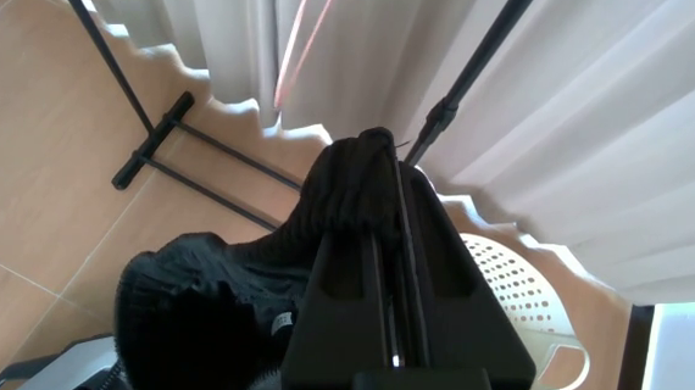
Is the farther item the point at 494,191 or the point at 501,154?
the point at 494,191

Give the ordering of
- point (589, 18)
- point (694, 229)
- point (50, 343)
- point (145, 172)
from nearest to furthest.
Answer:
point (589, 18) < point (694, 229) < point (50, 343) < point (145, 172)

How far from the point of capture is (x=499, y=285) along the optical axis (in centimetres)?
118.6

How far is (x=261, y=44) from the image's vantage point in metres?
0.98

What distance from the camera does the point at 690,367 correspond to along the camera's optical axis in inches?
43.48

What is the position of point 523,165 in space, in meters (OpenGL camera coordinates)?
(0.461, 0.078, -1.023)

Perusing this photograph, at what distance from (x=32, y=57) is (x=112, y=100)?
0.33 m

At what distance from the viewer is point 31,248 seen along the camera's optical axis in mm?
1167

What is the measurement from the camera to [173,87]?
1.43m

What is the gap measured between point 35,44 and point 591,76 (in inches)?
68.45

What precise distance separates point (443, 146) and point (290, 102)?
1.580 ft

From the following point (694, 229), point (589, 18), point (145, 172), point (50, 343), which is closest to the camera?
point (589, 18)

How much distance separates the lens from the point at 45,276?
114.8 centimetres

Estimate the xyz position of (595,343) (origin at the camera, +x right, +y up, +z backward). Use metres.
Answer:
(0.858, -0.512, -1.343)

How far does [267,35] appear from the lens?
37.64 inches

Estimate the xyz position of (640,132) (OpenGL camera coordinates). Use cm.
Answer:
(56.4, 12.1, -74.3)

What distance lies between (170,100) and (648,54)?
53.84 inches

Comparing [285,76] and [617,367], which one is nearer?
[285,76]

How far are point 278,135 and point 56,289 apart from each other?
2.676 ft

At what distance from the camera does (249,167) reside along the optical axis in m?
1.37

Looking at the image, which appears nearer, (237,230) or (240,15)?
(240,15)

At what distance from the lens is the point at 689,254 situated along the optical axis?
989 millimetres

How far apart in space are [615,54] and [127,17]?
1.34 m
